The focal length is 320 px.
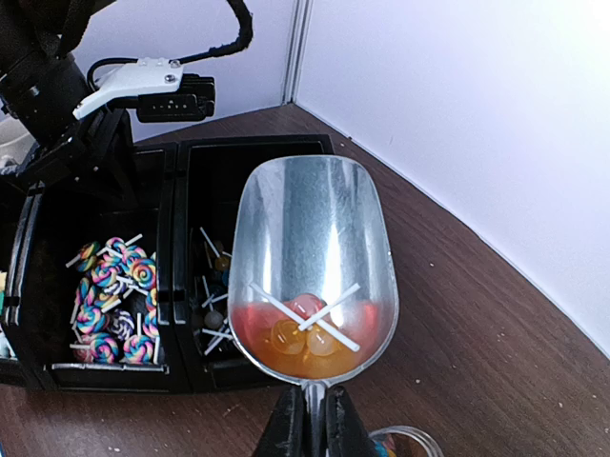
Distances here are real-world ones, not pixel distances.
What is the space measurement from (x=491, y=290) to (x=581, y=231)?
0.18 metres

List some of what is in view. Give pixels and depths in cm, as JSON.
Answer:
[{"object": "metal scoop", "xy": [311, 218], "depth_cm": 13.9}]

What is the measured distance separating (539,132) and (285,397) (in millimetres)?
499

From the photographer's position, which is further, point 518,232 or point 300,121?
point 300,121

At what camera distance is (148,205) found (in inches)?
10.62

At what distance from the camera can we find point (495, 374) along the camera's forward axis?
0.32 meters

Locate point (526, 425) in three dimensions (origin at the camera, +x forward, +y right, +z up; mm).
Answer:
(273, 257, -236)

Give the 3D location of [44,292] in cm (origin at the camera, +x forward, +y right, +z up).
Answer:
(18.0, -19.7, -4.9)

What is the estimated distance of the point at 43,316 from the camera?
0.571 ft

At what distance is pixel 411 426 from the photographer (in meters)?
0.27

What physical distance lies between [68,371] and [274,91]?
2.436 feet

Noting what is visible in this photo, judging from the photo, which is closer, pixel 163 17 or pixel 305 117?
pixel 163 17

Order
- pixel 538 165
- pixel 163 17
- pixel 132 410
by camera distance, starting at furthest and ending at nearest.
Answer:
pixel 163 17
pixel 538 165
pixel 132 410

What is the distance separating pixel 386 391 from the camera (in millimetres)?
297

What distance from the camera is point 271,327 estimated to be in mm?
109

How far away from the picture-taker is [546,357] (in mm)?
343

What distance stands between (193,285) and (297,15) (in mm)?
680

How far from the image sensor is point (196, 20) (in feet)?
1.65
